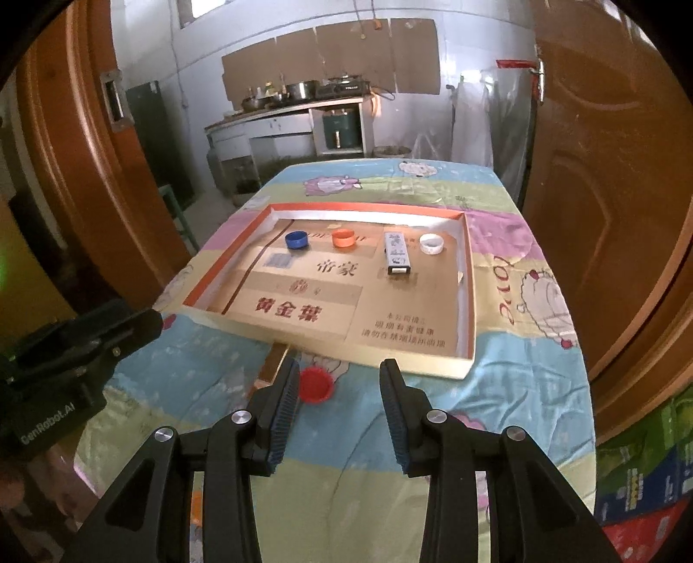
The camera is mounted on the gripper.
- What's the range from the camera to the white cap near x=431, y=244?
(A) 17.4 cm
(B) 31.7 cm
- (B)
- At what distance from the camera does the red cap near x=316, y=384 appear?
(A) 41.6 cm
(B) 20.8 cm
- (B)
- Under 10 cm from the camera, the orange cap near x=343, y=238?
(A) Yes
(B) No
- (B)
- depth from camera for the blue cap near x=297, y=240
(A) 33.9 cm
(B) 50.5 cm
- (A)
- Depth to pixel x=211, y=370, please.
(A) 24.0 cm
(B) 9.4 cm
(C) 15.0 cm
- (A)
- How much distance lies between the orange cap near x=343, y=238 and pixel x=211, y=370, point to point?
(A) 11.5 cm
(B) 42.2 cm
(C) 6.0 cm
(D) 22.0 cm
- (D)
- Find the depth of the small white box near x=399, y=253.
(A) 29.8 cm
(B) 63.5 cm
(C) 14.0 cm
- (A)
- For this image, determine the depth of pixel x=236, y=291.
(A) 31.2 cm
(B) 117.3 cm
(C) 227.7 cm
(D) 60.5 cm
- (A)
